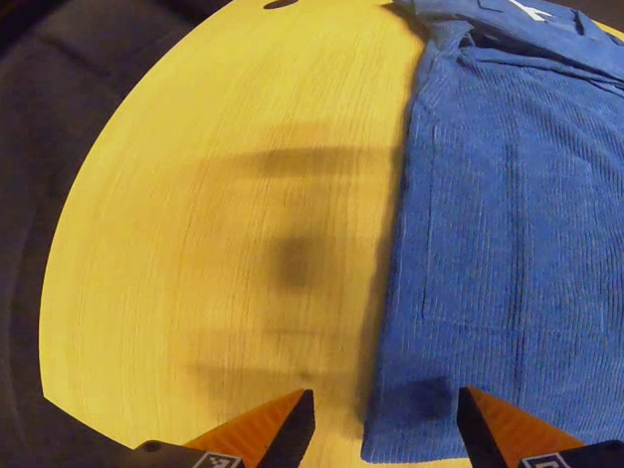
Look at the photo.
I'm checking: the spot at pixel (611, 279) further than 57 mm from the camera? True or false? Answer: True
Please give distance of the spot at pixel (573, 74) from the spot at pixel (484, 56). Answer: 87 mm
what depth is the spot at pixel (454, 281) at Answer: 151 mm
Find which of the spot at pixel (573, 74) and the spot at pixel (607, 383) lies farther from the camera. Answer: The spot at pixel (573, 74)
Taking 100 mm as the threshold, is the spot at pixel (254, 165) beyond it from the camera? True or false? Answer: True
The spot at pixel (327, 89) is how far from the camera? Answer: 245 mm
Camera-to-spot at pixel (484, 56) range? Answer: 208 mm
